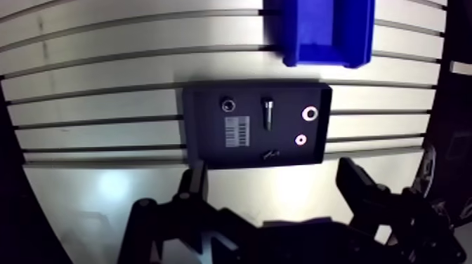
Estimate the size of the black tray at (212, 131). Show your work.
True span ≈ 21.0 cm
Edges: (185, 125), (327, 123)
Span in pixels = √((327 - 185)² + (125 - 123)²) = 142 px
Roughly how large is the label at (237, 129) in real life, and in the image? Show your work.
True span ≈ 4.9 cm
Edges: (237, 116), (237, 147)
Span in pixels = 147 - 116 = 31 px
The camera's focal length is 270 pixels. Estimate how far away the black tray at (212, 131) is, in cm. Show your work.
Distance = focal length × true span / span in pixels = 270 × 21.0 / 142 = 39.9 cm
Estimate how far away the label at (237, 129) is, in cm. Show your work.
Distance = focal length × true span / span in pixels = 270 × 4.9 / 31 = 42.7 cm
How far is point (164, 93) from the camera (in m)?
0.38
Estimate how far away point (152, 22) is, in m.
0.34
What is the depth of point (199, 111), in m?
0.39
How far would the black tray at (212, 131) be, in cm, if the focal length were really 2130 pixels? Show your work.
Distance = focal length × true span / span in pixels = 2130 × 21.0 / 142 = 315.0 cm
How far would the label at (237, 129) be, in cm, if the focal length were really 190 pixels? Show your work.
Distance = focal length × true span / span in pixels = 190 × 4.9 / 31 = 30.0 cm
